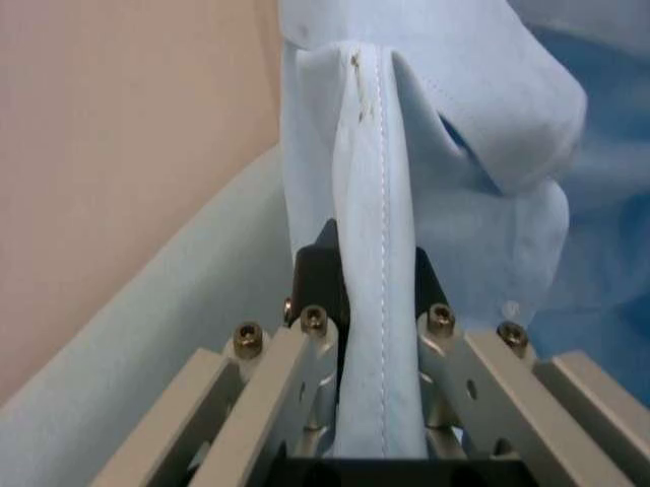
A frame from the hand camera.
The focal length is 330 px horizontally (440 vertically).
| closer one (the spot at (x=187, y=51), the spot at (x=123, y=187)) | the spot at (x=123, y=187) |
| the spot at (x=167, y=246) camera depth | 50 cm |
| the spot at (x=229, y=170) camera depth | 67 cm |
| more distant: the spot at (x=79, y=438) or the spot at (x=180, y=301) | the spot at (x=180, y=301) |
| the spot at (x=229, y=170) / the spot at (x=123, y=187) distance | 22 cm |
| the spot at (x=17, y=155) distance from lens | 38 cm |
